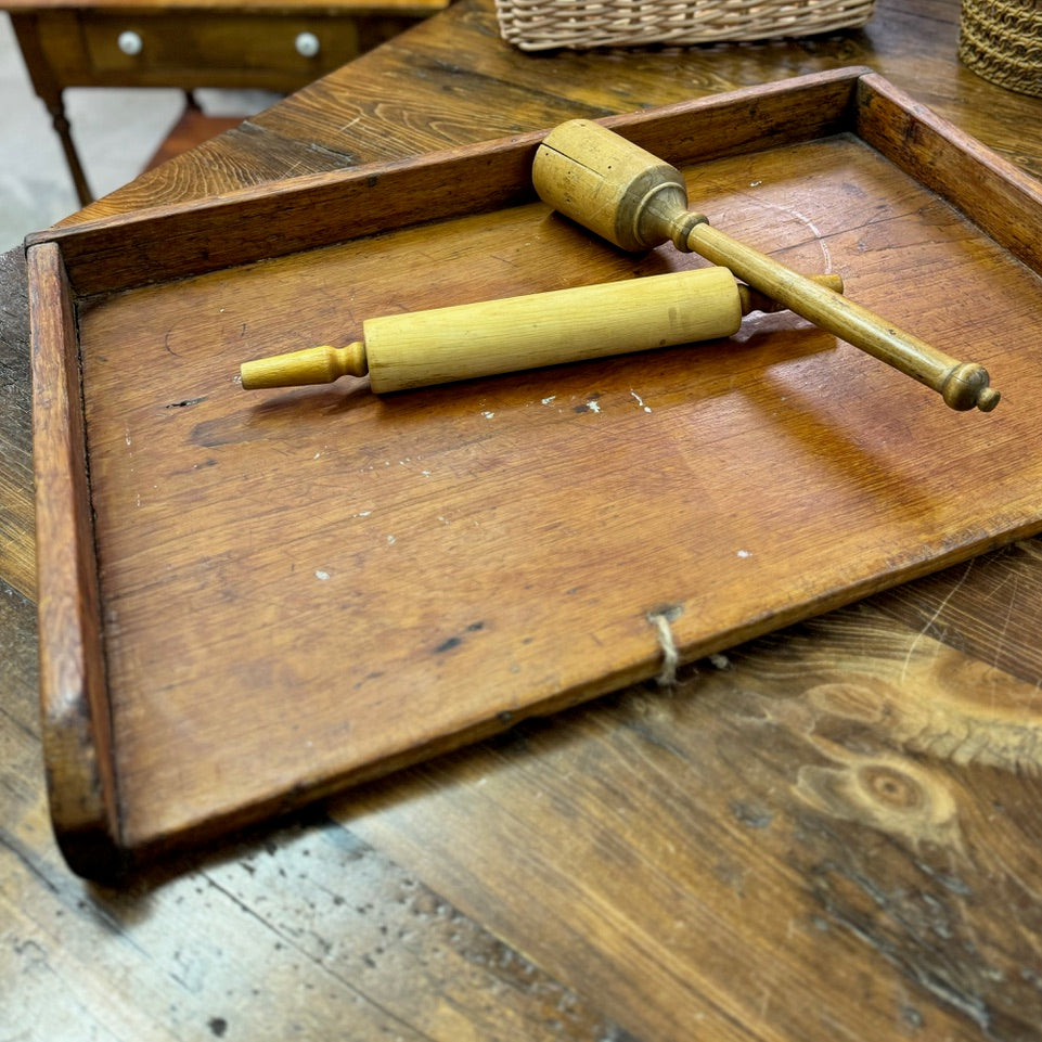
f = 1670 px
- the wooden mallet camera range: 124.5 centimeters.
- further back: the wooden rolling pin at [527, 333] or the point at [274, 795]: The wooden rolling pin at [527, 333].
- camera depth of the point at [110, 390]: 116.7 centimeters.
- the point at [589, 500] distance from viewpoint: 108.7 centimeters.
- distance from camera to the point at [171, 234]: 124.4 centimeters.
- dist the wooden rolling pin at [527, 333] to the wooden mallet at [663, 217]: 16.4 centimeters.
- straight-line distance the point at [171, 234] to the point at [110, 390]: 14.7 centimeters.
